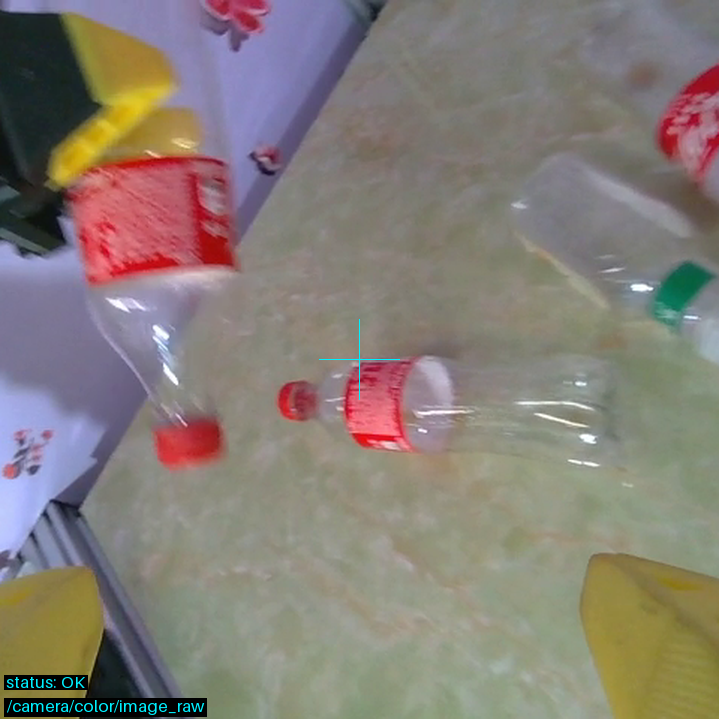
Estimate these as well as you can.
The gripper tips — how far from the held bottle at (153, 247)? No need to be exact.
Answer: Around 0.17 m
